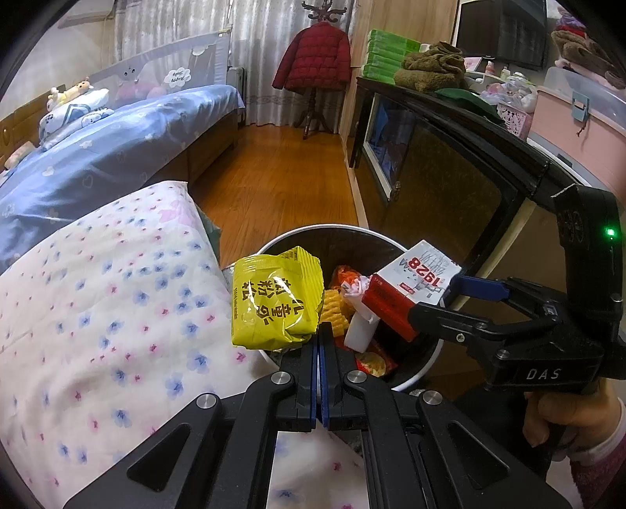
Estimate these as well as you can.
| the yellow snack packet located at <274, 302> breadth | 1.7 inches |
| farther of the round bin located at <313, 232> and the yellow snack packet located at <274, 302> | the round bin |
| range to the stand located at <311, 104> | 71.2 inches |
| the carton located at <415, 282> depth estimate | 6.3 inches |
